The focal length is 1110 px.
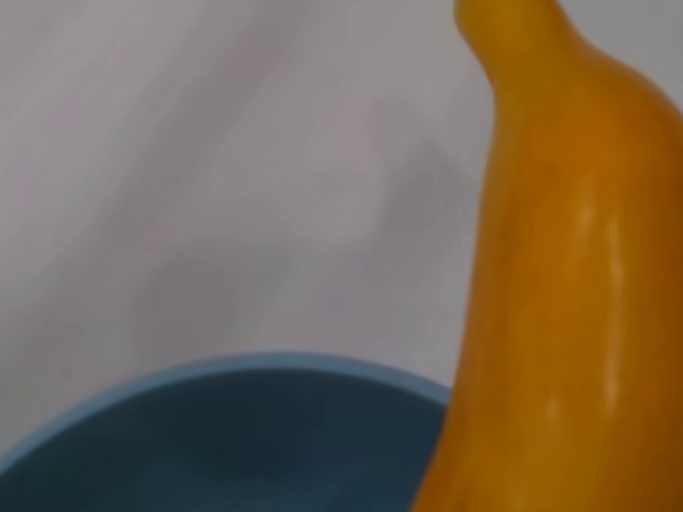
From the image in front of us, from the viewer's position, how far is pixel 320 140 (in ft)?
0.883

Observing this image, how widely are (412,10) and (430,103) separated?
2.7 cm

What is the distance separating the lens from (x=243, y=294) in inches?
10.26

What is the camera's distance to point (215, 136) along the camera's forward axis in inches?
10.99

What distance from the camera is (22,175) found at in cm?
29.0

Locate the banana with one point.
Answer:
(593, 369)

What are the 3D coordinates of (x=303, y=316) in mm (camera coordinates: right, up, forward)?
(-8, -14, 254)

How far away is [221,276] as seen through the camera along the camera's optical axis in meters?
0.264

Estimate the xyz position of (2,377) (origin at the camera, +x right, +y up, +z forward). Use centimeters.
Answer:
(-7.9, -2.8, 27.2)

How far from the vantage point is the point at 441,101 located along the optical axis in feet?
0.854

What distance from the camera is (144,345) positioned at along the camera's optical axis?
263 mm

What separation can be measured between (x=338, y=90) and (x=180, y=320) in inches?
2.63

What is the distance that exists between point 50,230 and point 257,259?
5.5 centimetres

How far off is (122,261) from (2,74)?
6.8 cm

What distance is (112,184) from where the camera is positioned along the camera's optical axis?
282 millimetres
